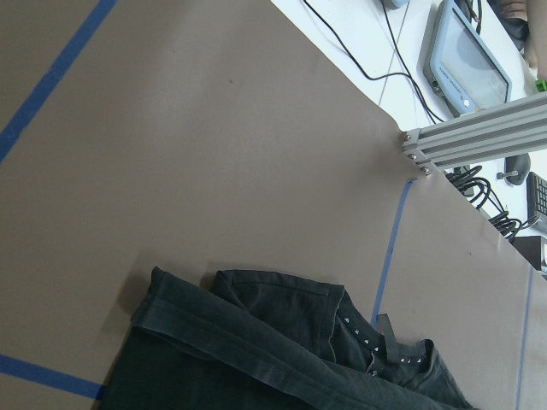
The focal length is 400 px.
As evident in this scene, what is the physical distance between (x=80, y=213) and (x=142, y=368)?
12.5 cm

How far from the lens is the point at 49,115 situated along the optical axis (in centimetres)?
28.3

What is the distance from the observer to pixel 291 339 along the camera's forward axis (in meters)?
0.384

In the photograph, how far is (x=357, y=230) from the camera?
46.6 centimetres

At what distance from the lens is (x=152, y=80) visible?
13.14 inches

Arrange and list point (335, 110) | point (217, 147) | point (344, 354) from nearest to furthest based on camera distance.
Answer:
1. point (217, 147)
2. point (344, 354)
3. point (335, 110)

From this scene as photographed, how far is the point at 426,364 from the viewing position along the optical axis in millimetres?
495

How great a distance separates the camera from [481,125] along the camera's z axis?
45.3 cm

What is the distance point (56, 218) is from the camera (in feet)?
0.912

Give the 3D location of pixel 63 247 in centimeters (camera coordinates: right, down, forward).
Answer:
(-14.7, 2.8, 27.8)

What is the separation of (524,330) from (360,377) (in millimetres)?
448

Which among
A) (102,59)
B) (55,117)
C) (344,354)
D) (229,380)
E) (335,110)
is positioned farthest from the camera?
(335,110)

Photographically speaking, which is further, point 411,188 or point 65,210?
point 411,188

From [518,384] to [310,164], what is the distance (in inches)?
21.88

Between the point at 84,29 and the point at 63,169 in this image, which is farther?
the point at 84,29

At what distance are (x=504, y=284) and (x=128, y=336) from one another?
629mm

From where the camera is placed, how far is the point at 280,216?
1.309 ft

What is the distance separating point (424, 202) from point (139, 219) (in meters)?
0.400

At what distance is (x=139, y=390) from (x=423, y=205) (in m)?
0.427

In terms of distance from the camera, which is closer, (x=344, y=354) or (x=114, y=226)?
(x=114, y=226)

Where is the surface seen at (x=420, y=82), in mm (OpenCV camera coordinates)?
(292, -249, 791)

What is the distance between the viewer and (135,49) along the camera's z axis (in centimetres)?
32.8

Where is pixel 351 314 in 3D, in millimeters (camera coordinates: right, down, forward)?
(86, 118, 438)
